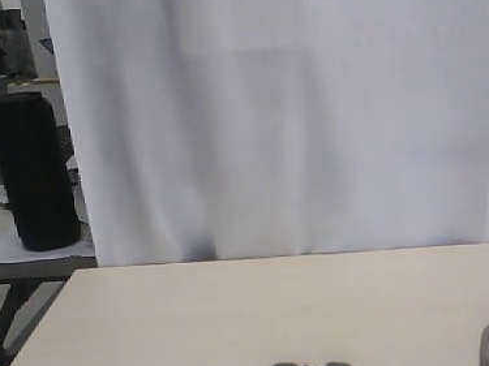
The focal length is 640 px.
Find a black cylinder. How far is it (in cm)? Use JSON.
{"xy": [34, 167], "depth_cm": 74.4}
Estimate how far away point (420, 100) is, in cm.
62.7
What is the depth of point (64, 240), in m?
0.79
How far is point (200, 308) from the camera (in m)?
0.61
